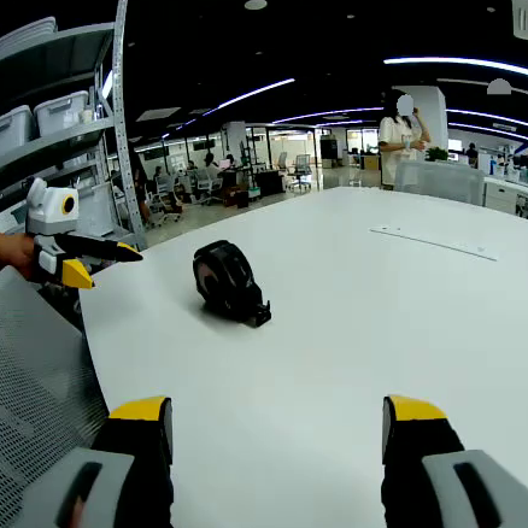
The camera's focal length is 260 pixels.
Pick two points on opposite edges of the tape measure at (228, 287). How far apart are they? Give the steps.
Real size ≈ 10.1 cm
Endpoints: (207, 244), (245, 321)
Size in pixels = √((245 - 207)² + (321 - 244)²) = 86 px
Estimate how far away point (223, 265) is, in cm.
27.6
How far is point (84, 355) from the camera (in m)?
0.270
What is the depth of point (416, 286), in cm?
32.1
